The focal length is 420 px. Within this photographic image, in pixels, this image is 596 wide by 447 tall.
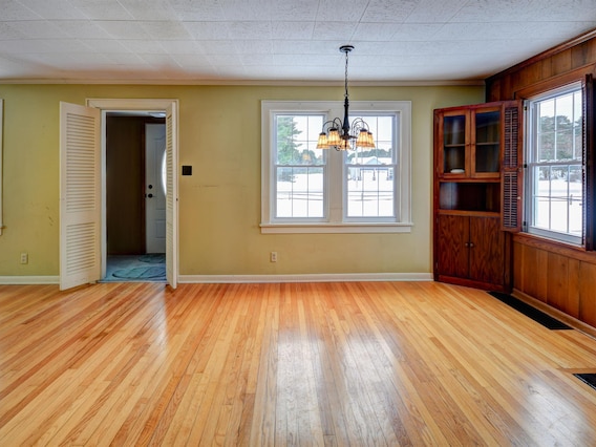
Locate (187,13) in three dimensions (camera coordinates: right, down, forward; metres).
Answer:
(-0.84, -1.59, 3.22)

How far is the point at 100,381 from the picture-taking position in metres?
2.73

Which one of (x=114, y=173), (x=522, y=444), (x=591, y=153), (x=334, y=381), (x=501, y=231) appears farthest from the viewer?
(x=114, y=173)

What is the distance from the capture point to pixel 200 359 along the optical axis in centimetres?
307

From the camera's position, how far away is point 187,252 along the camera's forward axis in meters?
5.45

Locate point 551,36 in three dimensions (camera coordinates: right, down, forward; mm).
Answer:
(2229, -1646, 3650)

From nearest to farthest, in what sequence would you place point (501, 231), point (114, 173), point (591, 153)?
point (591, 153)
point (501, 231)
point (114, 173)

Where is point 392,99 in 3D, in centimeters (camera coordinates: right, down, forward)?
(122, -159, 538)

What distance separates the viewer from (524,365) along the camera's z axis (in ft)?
9.58

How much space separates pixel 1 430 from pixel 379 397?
2012mm

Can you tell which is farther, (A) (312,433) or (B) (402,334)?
(B) (402,334)

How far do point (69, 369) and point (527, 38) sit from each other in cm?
454

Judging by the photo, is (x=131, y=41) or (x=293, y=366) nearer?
(x=293, y=366)

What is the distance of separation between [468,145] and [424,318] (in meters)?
2.24

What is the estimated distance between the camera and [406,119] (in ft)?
17.6

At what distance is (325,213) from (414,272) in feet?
4.60

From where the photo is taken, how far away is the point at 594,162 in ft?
11.4

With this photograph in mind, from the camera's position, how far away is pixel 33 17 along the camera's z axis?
3.36 metres

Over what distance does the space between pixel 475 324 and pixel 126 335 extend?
3.06m

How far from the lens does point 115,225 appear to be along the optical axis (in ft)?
24.5

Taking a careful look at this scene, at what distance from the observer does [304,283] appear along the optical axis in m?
5.37

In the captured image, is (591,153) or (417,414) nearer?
(417,414)

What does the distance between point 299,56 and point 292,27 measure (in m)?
0.78
